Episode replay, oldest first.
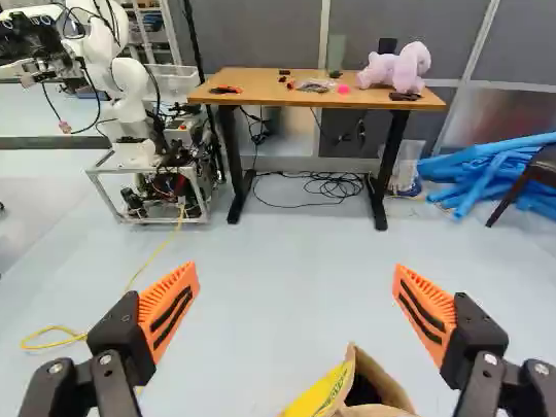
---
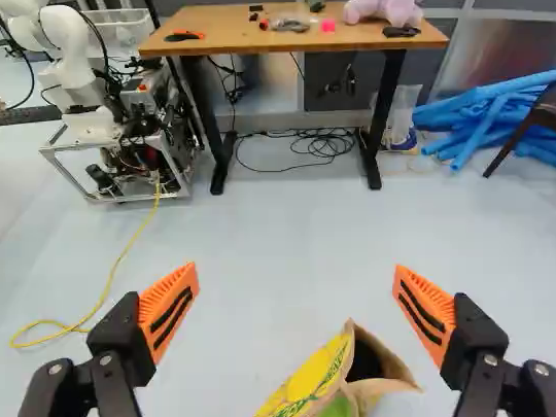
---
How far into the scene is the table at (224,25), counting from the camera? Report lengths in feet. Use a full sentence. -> The range from the camera to the table at (224,25) is 3.3 ft.
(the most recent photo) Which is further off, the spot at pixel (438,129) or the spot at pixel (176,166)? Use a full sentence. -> Out of the spot at pixel (438,129) and the spot at pixel (176,166), the one further from the camera is the spot at pixel (438,129).
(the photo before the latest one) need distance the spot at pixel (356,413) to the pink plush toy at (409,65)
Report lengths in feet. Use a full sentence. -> As the crow flies, the spot at pixel (356,413) to the pink plush toy at (409,65) is 4.1 ft.
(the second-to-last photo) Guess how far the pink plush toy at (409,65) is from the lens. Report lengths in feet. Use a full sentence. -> The depth of the pink plush toy at (409,65) is 3.4 ft.
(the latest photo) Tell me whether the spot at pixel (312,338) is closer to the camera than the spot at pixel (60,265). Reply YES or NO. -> YES
